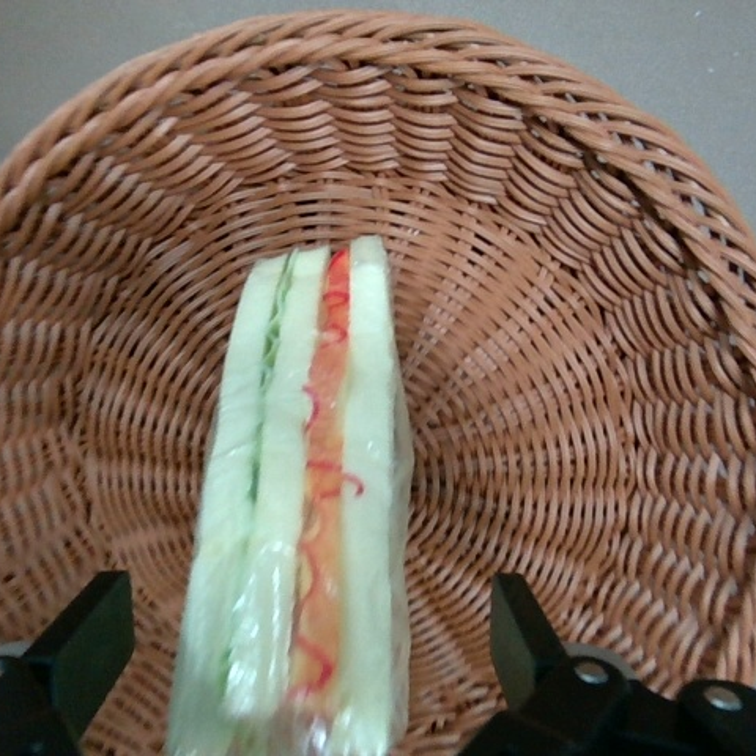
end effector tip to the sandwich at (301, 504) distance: 1 inch
